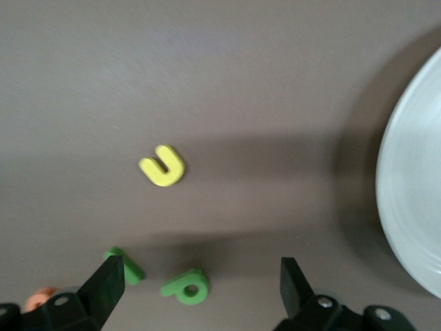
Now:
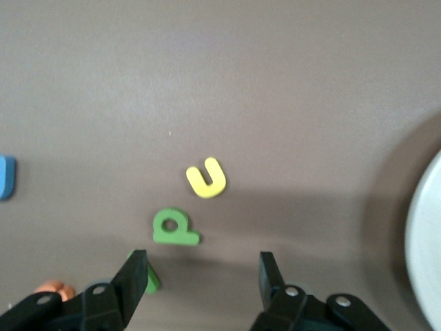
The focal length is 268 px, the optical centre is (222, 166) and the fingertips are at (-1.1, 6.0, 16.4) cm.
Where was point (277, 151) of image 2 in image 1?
[231, 124]
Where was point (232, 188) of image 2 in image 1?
[192, 171]
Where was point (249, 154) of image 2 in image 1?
[201, 133]
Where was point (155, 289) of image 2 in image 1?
[138, 281]
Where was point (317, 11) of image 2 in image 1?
out of view
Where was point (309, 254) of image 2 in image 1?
[284, 222]
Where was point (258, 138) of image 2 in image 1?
[208, 114]
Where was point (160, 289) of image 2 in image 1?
[144, 279]
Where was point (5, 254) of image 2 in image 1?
out of view
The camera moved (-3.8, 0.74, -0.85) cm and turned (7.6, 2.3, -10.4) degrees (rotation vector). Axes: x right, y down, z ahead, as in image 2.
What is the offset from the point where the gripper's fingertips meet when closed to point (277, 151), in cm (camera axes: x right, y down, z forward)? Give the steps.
Same point in image 1: (231, 124)
Lens distortion: small
With the camera's turn undone = (231, 124) rotated by (-7.6, -2.3, 10.4) degrees = (224, 161)
Disparity in x = 224 - 277 = -53 px
Pixels from centre = 224 - 222 = 2 px
Depth = (focal length · move right - pixels from centre · move ahead) / disparity = (268 · (-3.8) - 2 · (-0.85)) / (-53) = (-1018.4 - (-1.7)) / (-53) = -1016.7 / (-53) = 19.2 cm
Right of the camera = (x - centre x) · depth / focal length = (277 - 222) · 19.2 / 268 = 3.9 cm
Down from the camera = (y - centre y) · depth / focal length = (151 - 166) · 19.2 / 268 = -1.1 cm
Offset = (right, down, depth) - fingertips = (3.9, -1.1, 19.2) - (-1.1, 6.0, 16.4) = (5.0, -7.1, 2.8) cm
Between the fingers? no
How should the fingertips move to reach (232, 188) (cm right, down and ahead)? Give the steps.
Same point in image 1: (192, 171)
Lens distortion: small
With the camera's turn undone = (192, 171) rotated by (-7.6, -2.3, 10.4) degrees = (177, 200)
Disparity in x = 177 - 232 = -55 px
Pixels from centre = 177 - 222 = -45 px
Depth = (focal length · move right - pixels from centre · move ahead) / disparity = (268 · (-3.8) - (-45) · (-0.85)) / (-55) = (-1018.4 - 38.25) / (-55) = -1056.65 / (-55) = 19.2 cm
Right of the camera = (x - centre x) · depth / focal length = (232 - 222) · 19.2 / 268 = 0.7 cm
Down from the camera = (y - centre y) · depth / focal length = (188 - 166) · 19.2 / 268 = 1.6 cm
Offset = (right, down, depth) - fingertips = (0.7, 1.6, 19.2) - (-1.1, 6.0, 16.4) = (1.8, -4.4, 2.8) cm
Between the fingers? no
